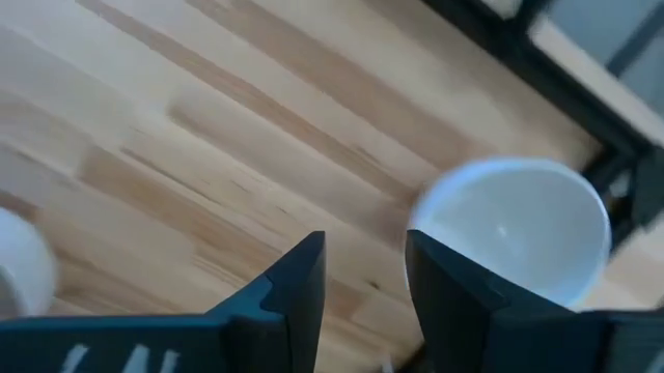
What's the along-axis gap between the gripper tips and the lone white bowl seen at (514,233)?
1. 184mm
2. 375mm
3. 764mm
1. 184mm
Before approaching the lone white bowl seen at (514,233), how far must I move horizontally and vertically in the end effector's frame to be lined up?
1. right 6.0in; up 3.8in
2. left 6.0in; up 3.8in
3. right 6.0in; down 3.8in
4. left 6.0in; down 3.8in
3. right 6.0in; down 3.8in
